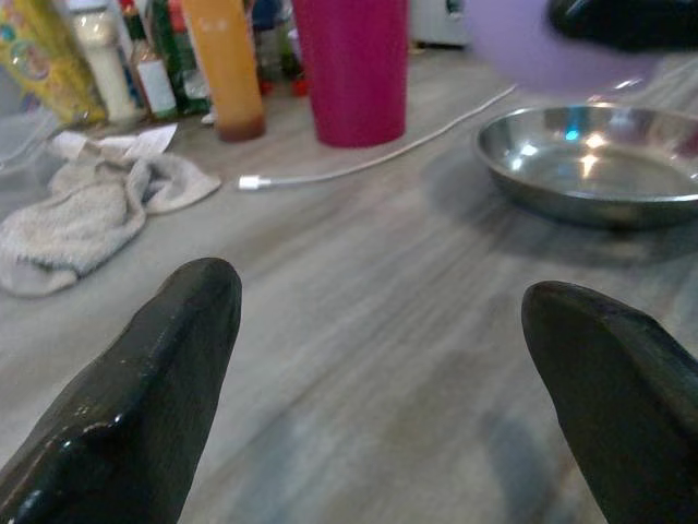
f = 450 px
For point (312, 492) and point (362, 214), which is farther from the camera? -> Looks like point (362, 214).
I want to know how far point (206, 84) is from the camera. Measure in m. -> It's about 0.408 m away.
What's the depth to point (247, 233) (m)? -> Estimated at 0.284 m.
